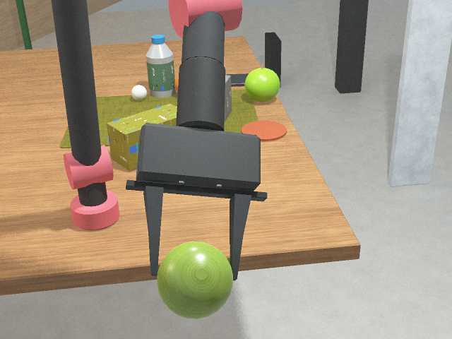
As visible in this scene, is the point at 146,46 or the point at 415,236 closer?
the point at 146,46

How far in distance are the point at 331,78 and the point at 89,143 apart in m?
3.08

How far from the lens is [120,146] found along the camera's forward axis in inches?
40.58

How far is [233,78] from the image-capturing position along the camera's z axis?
4.682 feet

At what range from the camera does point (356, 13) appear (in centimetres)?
326.1

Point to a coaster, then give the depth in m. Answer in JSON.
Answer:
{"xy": [265, 130], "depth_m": 1.162}

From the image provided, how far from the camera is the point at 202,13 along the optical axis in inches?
22.50

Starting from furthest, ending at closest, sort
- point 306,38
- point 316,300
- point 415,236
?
1. point 306,38
2. point 415,236
3. point 316,300

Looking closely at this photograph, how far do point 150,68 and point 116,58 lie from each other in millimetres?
336

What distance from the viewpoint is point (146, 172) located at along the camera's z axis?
510mm

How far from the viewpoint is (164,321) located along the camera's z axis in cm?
182.2

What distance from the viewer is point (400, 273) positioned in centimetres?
199.4

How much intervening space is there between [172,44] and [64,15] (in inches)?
41.40

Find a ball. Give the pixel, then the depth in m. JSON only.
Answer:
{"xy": [138, 92], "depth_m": 1.311}

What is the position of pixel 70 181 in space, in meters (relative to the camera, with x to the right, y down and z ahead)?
(-0.225, 0.017, 0.853)

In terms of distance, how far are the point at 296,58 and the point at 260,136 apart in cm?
307.9

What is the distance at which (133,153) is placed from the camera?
1026 mm

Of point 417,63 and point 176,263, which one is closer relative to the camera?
point 176,263

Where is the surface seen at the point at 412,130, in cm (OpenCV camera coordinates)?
(75.5, -15.9, 238.4)
